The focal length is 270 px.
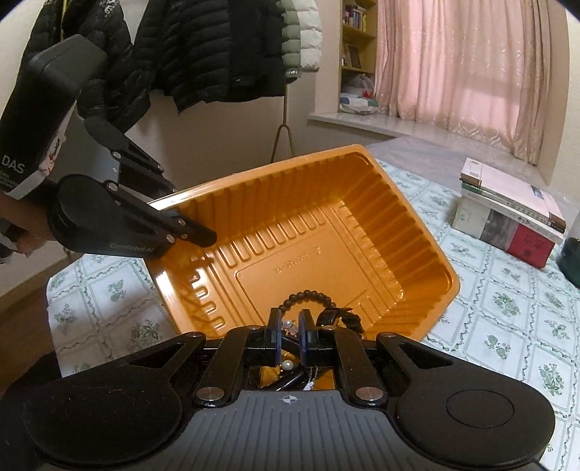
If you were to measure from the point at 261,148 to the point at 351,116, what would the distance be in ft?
2.154

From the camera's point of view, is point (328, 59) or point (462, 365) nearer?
point (462, 365)

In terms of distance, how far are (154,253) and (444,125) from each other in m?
2.117

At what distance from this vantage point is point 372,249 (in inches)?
12.41

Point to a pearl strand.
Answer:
(288, 364)

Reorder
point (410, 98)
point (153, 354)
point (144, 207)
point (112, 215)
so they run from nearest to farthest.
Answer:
point (153, 354) < point (112, 215) < point (144, 207) < point (410, 98)

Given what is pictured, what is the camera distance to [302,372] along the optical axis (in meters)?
0.177

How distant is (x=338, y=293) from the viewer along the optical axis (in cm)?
27.4

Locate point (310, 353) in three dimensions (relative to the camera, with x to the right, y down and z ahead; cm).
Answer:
(0.7, 3.6, 8.9)

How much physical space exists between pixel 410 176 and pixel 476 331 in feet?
1.616

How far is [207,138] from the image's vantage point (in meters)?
1.311

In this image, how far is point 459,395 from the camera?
48 mm

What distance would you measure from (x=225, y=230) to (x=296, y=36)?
101.4 cm

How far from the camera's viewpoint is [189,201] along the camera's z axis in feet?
0.652

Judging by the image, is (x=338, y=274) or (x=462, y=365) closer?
(x=462, y=365)

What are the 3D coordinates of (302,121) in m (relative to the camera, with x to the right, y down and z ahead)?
(0.082, -0.834, 1.619)

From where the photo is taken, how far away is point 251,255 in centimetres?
26.0

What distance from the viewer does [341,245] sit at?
30.2cm
